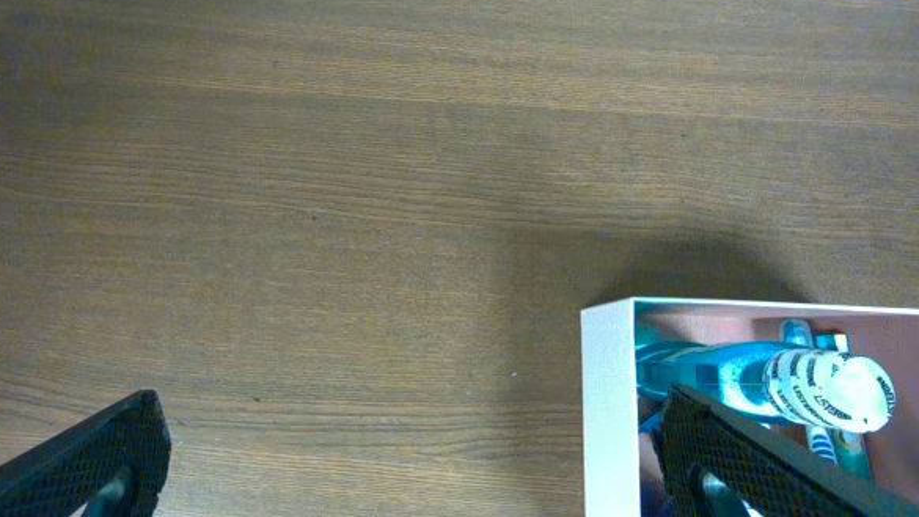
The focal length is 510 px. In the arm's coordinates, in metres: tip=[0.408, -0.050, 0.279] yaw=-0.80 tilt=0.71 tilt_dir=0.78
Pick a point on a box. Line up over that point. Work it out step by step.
Box: at (607, 321)
Going straight down, the gripper lands at: (419, 380)
Gap right in the image ~ 0.120 m
Gap up in the image ~ 0.039 m
Image right, in the arm's axes = (cos(yaw), sin(yaw)) = (cos(-0.80), sin(-0.80)) = (0.697, -0.717)
Image up, in the arm's axes = (-sin(yaw), cos(yaw)) = (0.717, 0.697)
Move = gap right * image right + gap up * image up = 0.120 * (0.697, -0.717) + 0.039 * (0.717, 0.697) = (0.112, -0.059) m
New position = tip + move = (0.408, -0.050) + (0.112, -0.059) = (0.520, -0.109) m
Distance to move = sqrt(0.112**2 + (-0.059)**2) = 0.127 m
Lined up already (within 0.02 m)? 0.127 >= 0.02, so no
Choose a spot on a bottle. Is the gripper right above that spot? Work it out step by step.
Bottle: at (787, 382)
Going straight down, the gripper lands at: (419, 380)
Gap right in the image ~ 0.163 m
Gap up in the image ~ 0.003 m
Image right, in the arm's axes = (cos(yaw), sin(yaw)) = (cos(-0.80), sin(-0.80)) = (0.697, -0.717)
Image up, in the arm's axes = (-sin(yaw), cos(yaw)) = (0.717, 0.697)
Move = gap right * image right + gap up * image up = 0.163 * (0.697, -0.717) + 0.003 * (0.717, 0.697) = (0.116, -0.115) m
New position = tip + move = (0.408, -0.050) + (0.116, -0.115) = (0.524, -0.165) m
Distance to move = sqrt(0.116**2 + (-0.115)**2) = 0.163 m
Lined up (within 0.02 m)? 0.163 >= 0.02, so no
